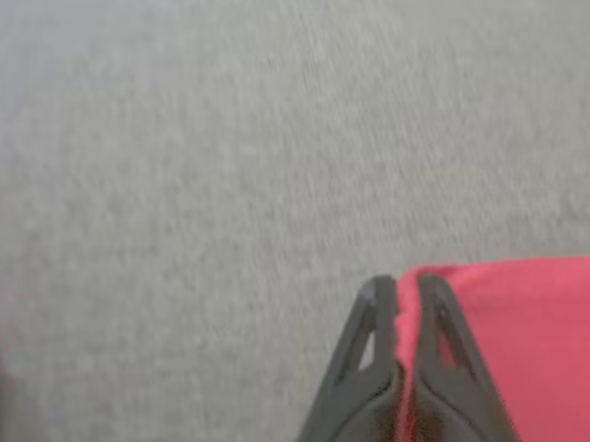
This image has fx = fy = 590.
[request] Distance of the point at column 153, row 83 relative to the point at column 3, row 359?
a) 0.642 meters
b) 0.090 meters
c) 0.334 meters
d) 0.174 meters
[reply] b
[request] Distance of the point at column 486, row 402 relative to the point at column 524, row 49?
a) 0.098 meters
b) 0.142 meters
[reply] b
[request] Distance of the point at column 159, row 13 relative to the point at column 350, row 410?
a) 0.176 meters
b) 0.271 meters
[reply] a
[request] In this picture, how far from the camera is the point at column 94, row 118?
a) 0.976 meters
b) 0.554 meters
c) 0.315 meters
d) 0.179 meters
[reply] d
